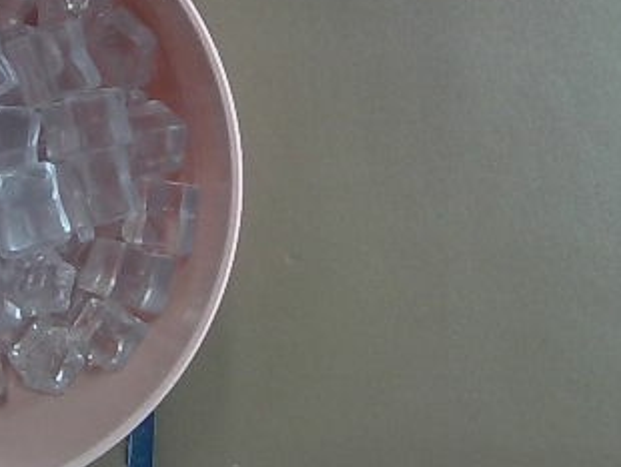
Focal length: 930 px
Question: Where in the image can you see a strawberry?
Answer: strawberry not visible

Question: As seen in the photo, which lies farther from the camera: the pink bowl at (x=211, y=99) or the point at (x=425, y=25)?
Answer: point at (x=425, y=25)

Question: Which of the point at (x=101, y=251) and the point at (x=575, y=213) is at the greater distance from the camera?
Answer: point at (x=575, y=213)

